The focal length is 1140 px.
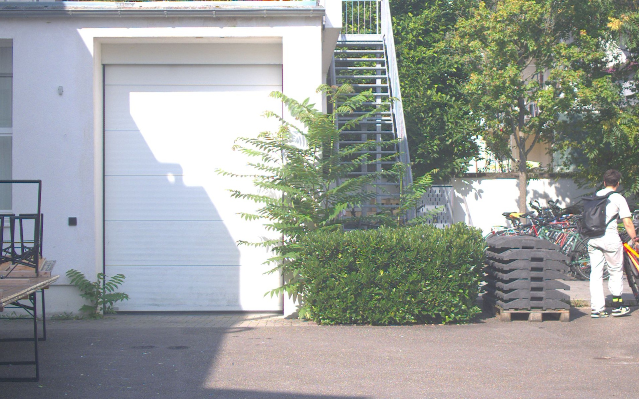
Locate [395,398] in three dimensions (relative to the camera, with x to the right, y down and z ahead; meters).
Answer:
(0.58, 1.50, 8.47)

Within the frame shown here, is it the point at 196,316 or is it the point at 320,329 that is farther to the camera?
the point at 196,316

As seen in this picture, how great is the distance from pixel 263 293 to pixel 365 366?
5.73 m

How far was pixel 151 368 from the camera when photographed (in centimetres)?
966

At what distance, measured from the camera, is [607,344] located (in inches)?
461

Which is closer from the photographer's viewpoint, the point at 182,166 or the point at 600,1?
the point at 182,166

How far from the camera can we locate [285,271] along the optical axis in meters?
14.8

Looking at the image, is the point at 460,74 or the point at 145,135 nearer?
the point at 145,135

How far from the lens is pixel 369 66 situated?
25.7 metres

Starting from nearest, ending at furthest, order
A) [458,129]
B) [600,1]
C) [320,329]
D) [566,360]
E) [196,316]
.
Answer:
[566,360], [320,329], [196,316], [600,1], [458,129]

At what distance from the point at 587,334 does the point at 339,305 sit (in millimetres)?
2753

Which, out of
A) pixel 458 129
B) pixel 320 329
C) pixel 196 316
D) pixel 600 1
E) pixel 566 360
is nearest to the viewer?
pixel 566 360

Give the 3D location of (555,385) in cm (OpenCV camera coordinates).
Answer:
(191, 152, 913)

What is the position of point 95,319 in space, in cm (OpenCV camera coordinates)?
(-283, 157, 1454)

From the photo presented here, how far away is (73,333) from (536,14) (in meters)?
12.0

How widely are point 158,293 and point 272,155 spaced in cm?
244

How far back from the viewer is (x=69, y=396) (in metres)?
8.35

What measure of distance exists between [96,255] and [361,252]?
12.7 ft

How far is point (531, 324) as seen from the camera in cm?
1326

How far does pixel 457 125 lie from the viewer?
25.7 metres

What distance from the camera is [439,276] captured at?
41.9 feet

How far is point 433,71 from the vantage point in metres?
25.7

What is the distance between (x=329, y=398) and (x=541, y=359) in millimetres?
3093
